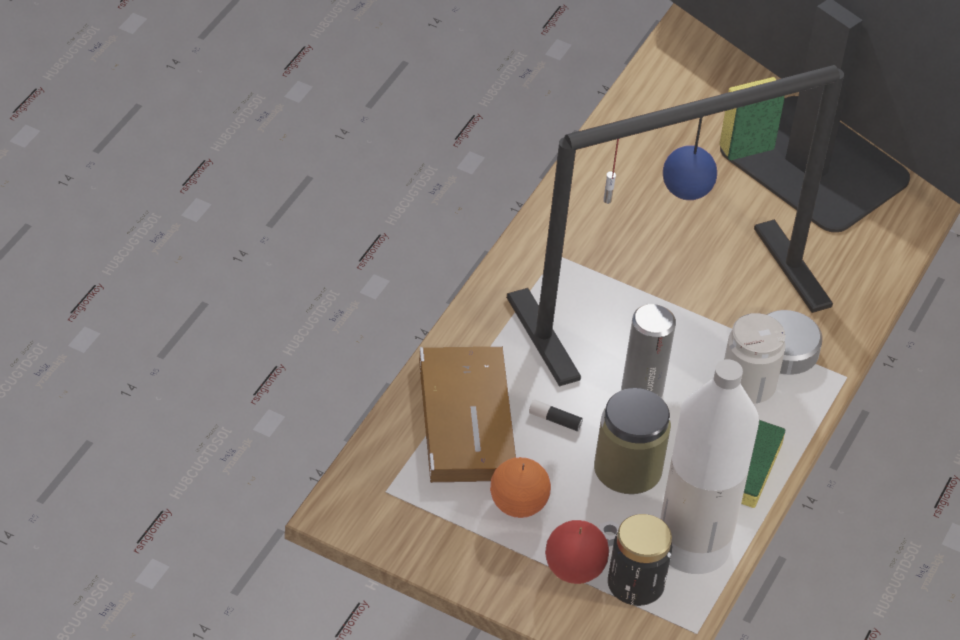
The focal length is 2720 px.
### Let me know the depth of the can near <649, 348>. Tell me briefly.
Depth: 327 cm.

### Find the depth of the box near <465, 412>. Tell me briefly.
It's 329 cm away.

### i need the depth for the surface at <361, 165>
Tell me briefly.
Its depth is about 485 cm.

